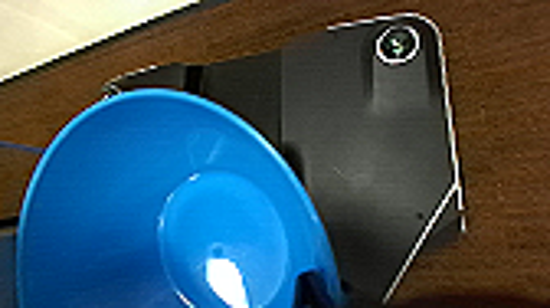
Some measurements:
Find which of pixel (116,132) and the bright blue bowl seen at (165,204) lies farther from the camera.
The bright blue bowl seen at (165,204)
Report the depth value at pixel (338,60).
44.8cm
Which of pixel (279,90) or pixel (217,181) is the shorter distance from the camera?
Pixel (217,181)
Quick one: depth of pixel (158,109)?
14.5cm
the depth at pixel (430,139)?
38.0cm
